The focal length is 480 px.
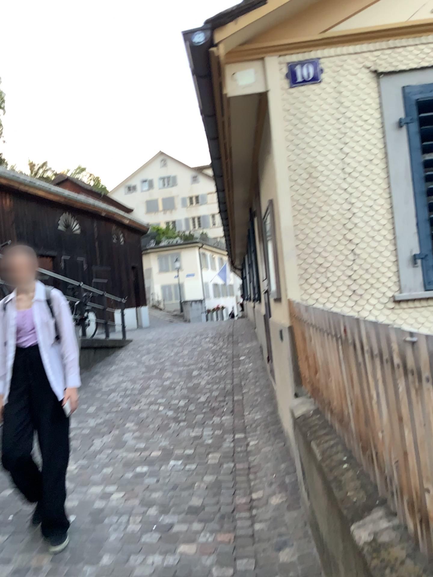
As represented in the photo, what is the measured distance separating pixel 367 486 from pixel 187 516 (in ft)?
5.63

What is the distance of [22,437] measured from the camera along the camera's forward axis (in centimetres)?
274

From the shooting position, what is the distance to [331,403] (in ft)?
6.63

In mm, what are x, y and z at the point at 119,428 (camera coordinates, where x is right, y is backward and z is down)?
(-969, -4840, 1475)

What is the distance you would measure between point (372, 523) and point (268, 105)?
256cm

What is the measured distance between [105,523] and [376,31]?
11.5ft

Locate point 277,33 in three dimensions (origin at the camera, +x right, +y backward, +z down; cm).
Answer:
(40, -308, -159)

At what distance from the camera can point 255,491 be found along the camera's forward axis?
10.4 feet

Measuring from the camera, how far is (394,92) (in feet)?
9.78

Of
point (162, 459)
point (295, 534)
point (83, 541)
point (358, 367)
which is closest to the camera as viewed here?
point (358, 367)

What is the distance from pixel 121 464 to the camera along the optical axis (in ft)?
12.8

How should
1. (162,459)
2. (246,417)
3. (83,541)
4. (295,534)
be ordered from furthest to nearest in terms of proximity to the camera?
(246,417)
(162,459)
(83,541)
(295,534)

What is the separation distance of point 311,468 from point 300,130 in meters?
2.05

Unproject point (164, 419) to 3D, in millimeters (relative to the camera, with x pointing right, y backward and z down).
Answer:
(-530, -4992, 1427)

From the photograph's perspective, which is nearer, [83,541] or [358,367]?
[358,367]

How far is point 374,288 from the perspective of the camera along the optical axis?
2979 mm

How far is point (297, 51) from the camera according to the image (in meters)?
3.07

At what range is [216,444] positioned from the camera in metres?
4.13

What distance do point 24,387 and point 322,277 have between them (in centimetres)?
189

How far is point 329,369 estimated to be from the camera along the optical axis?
196 centimetres

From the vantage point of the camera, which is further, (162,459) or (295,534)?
(162,459)

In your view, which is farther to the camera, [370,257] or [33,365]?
[370,257]

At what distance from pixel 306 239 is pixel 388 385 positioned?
193 cm
